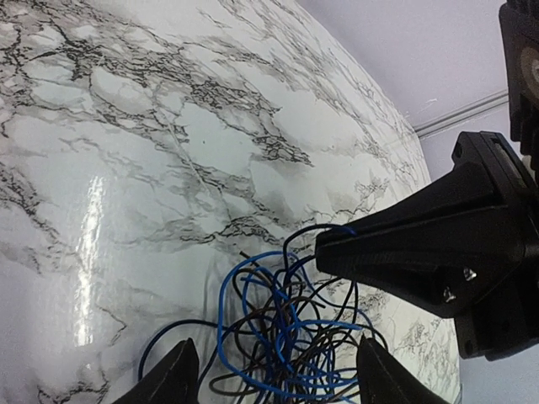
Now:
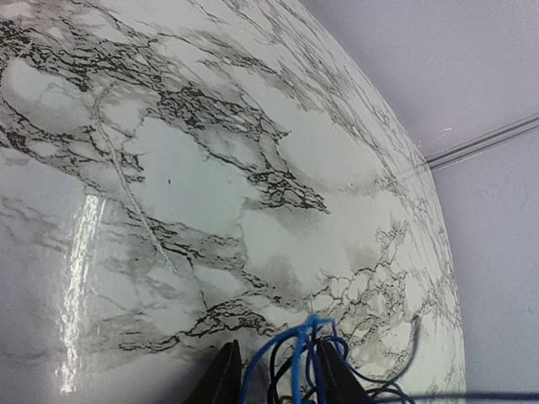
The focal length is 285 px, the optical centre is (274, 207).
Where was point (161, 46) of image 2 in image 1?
[187, 52]
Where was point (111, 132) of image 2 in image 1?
[166, 113]
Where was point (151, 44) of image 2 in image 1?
[180, 51]
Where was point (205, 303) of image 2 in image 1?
[230, 216]
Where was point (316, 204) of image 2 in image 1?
[302, 159]
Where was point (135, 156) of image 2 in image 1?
[182, 127]
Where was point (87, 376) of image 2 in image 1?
[162, 255]
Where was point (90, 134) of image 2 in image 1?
[154, 114]
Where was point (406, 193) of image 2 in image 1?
[387, 156]
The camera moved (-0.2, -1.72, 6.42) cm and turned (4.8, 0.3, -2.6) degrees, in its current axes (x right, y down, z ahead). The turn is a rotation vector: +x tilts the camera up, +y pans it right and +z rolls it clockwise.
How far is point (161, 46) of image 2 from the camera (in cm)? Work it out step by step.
Same point in image 1: (187, 52)
Lens distortion: too large to triangulate
Estimated depth ≈ 11.7 cm
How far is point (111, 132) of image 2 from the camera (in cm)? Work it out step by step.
Same point in image 1: (166, 113)
Lens distortion: too large to triangulate
Estimated depth ≈ 8.8 cm
